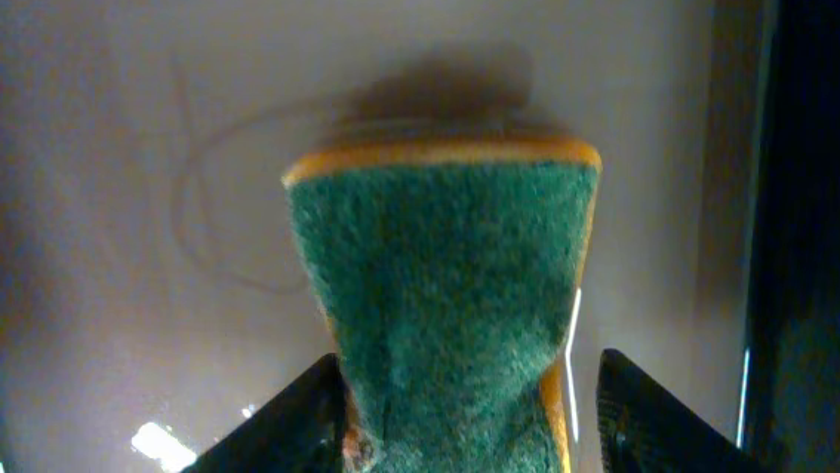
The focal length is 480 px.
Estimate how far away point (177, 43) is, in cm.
9.4
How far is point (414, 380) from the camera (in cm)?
8.3
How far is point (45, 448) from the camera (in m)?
0.112
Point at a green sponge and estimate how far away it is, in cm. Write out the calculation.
Position in the image: (443, 280)
Edges: (319, 303), (575, 303)
Size in pixels = 575 - 319 = 256 px
Actual size ≈ 4.5 cm
Depth = focal length × actual size / size in pixels = 480 × 4.5 / 256 = 8.4 cm
